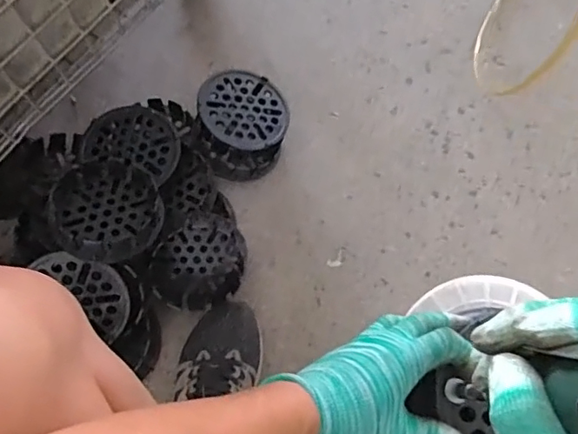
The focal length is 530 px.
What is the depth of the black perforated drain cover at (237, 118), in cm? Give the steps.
Endpoints: (242, 70), (242, 182)
True size ≈ 16.8 cm
Size in the image = 182 - 70 = 112 px
Depth = focal length * true size / size in the image = 530 * 16.8 / 112 = 79.5 cm
